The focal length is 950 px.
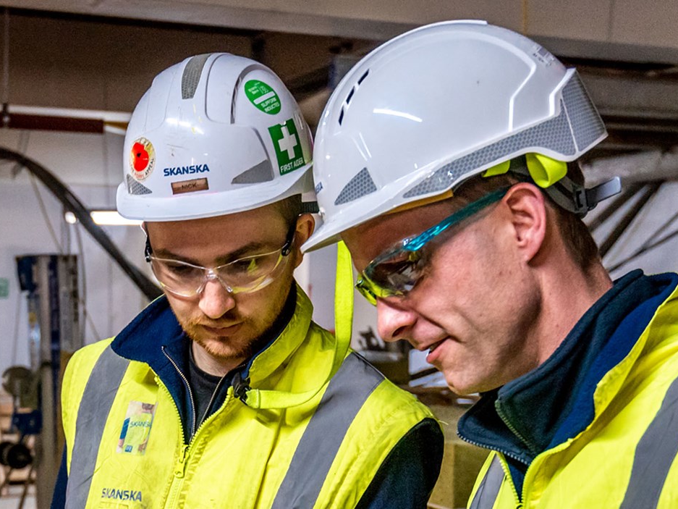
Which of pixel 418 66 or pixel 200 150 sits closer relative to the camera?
pixel 418 66

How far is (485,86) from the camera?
4.03 ft

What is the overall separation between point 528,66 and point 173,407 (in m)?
0.95

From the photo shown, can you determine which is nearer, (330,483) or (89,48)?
(330,483)

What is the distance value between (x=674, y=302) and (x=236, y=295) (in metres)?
0.86

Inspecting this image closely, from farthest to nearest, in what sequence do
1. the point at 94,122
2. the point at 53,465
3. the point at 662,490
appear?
1. the point at 94,122
2. the point at 53,465
3. the point at 662,490

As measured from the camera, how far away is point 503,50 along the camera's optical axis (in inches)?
49.7

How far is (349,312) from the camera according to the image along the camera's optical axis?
168 centimetres

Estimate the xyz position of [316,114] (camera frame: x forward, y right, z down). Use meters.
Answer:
(5.34, -0.13, -0.79)

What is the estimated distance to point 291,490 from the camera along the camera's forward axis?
160 cm

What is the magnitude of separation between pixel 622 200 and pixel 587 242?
19.0 feet

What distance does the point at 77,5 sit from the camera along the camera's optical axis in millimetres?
3580

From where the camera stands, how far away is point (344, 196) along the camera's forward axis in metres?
1.30

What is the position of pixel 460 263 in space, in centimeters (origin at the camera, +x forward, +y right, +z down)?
(118, 15, 1)

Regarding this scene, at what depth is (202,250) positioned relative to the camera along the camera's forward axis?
5.85 feet

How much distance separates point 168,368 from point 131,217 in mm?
300

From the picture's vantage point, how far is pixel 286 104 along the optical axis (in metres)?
1.87

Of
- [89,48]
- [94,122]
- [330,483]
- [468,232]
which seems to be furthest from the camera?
[94,122]

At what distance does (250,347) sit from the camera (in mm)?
1782

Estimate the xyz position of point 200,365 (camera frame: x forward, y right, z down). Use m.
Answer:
(1.86, -0.27, 0.22)

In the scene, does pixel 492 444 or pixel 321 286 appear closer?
pixel 492 444

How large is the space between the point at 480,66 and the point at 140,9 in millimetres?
2686

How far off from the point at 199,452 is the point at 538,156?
2.79 ft
